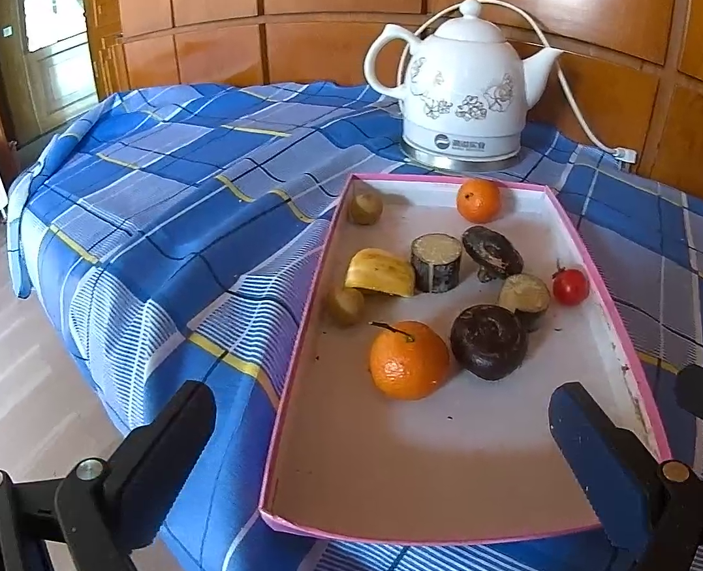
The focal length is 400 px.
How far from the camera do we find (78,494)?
6.0 centimetres

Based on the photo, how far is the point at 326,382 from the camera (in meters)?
0.218

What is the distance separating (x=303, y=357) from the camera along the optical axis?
211mm

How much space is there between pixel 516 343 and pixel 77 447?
957 mm

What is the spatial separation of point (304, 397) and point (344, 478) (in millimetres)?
50

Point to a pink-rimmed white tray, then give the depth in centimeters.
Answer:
[613, 333], 20.4 centimeters

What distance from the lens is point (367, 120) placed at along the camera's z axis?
527 millimetres

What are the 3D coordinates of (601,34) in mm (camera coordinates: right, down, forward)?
(332, -337, 384)

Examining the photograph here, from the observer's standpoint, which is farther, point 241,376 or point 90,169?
point 90,169

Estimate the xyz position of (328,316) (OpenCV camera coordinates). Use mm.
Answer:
(-15, 20, 253)

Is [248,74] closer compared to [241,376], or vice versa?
[241,376]

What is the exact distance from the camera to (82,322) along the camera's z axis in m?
0.296

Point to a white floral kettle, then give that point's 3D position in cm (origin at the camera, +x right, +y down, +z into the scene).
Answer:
(463, 98), at (11.5, -19.4, 37.3)

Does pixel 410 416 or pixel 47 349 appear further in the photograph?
pixel 47 349

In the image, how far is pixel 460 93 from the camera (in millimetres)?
371

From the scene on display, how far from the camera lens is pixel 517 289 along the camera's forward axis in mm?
234

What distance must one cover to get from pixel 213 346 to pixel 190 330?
2.4 centimetres

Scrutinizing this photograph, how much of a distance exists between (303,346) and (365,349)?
41mm

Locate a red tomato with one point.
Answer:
(571, 286)

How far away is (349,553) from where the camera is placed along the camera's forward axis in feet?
0.525
